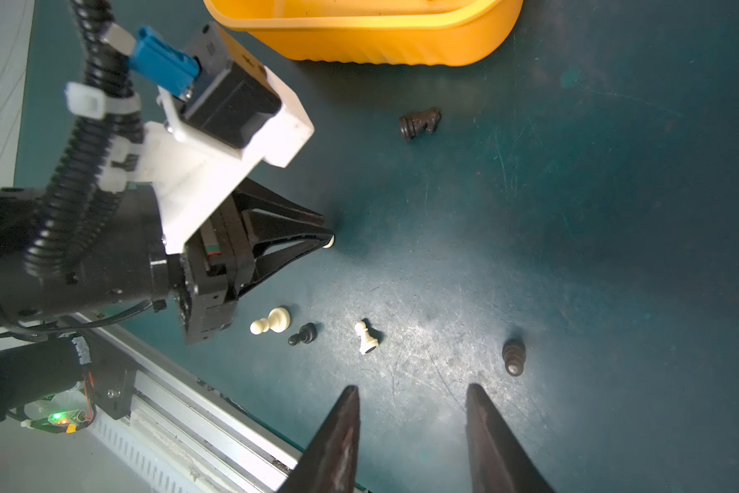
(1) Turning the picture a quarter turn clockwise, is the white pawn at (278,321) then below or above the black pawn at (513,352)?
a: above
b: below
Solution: a: above
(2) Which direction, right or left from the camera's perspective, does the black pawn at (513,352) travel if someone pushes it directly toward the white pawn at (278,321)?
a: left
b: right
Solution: a: left
